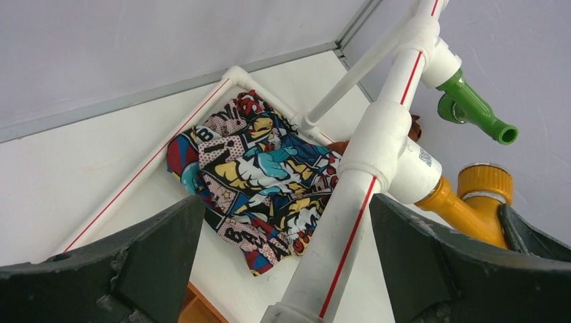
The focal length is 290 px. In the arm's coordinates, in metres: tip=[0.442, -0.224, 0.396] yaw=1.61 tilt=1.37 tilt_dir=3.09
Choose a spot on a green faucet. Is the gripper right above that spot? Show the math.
Green faucet: at (462, 108)
Where the gripper would land: (195, 274)
Offset right in the image ≈ 0.207 m
Offset up in the image ≈ 0.134 m
Image right, in the arm's axes = (cos(yaw), sin(yaw)) = (cos(1.61), sin(1.61)) = (-0.039, 0.999)
Image up, in the arm's axes = (-sin(yaw), cos(yaw)) = (-0.999, -0.039)
Move = offset right × image right + offset up × image up = 0.207 × (-0.039, 0.999) + 0.134 × (-0.999, -0.039) = (-0.142, 0.202) m
New position = tip + move = (0.442, -0.224) + (-0.142, 0.202) = (0.300, -0.022) m
Distance to move = √((-0.142)² + 0.202²) = 0.247 m
Lined up (within 0.02 m)? 0.247 ≥ 0.02, so no
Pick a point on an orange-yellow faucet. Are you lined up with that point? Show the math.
Orange-yellow faucet: at (466, 210)
Where the gripper would land: (195, 274)
Offset right in the image ≈ 0.143 m
Offset up in the image ≈ 0.011 m
Image right, in the arm's axes = (cos(yaw), sin(yaw)) = (cos(1.61), sin(1.61)) = (-0.039, 0.999)
Image up, in the arm's axes = (-sin(yaw), cos(yaw)) = (-0.999, -0.039)
Move = offset right × image right + offset up × image up = 0.143 × (-0.039, 0.999) + 0.011 × (-0.999, -0.039) = (-0.017, 0.142) m
New position = tip + move = (0.442, -0.224) + (-0.017, 0.142) = (0.425, -0.082) m
Distance to move = √((-0.017)² + 0.142²) = 0.143 m
Lined up (within 0.02 m)? 0.143 ≥ 0.02, so no
